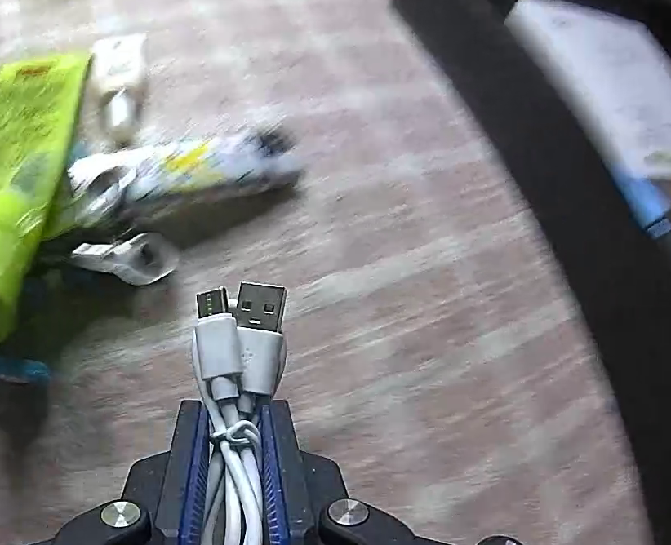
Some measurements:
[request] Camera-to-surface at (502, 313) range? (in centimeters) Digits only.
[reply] 18.9
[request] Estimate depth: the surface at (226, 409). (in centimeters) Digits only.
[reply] 10.7
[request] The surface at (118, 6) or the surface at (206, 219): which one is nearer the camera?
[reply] surface at (206, 219)
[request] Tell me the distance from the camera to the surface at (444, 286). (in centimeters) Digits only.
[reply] 18.7
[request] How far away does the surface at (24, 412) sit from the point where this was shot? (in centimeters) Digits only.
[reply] 12.9
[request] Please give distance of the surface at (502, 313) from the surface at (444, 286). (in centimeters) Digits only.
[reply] 2.6
